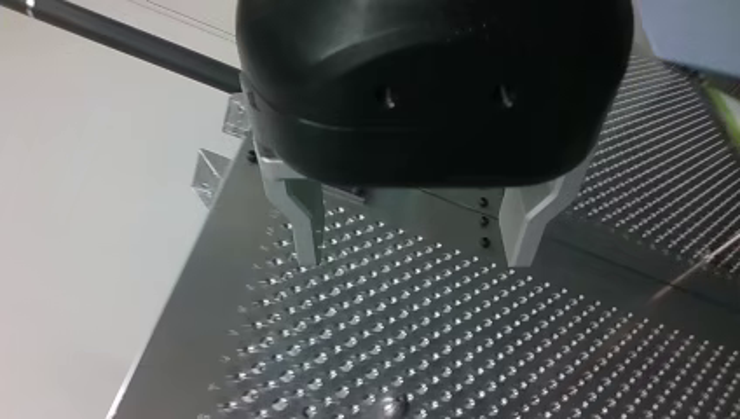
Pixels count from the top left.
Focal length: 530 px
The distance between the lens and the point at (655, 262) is 62 cm.
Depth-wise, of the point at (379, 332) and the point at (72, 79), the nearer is the point at (379, 332).
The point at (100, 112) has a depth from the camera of 49 cm.
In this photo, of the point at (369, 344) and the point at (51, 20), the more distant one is the point at (51, 20).
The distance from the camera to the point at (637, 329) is 54 cm.
